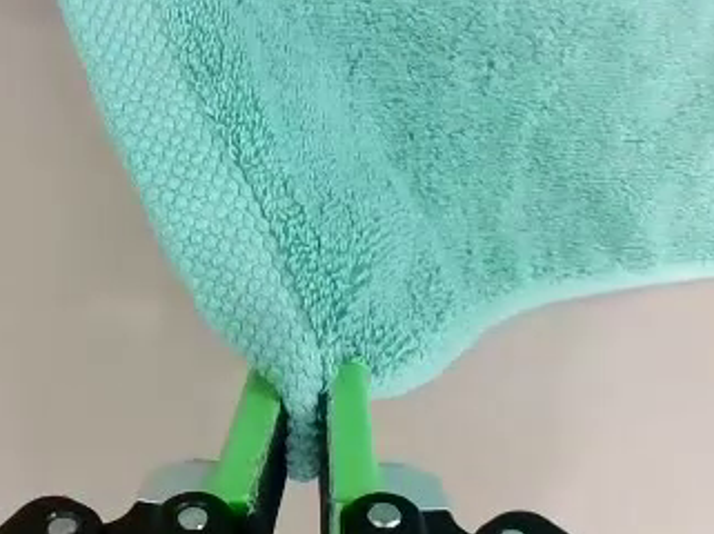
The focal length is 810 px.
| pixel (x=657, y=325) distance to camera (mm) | 330 |
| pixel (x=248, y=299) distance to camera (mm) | 138 |
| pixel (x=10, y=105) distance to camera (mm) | 208 |
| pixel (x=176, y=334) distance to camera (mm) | 256 |
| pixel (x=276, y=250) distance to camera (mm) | 138 |
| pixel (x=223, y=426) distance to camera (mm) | 277 |
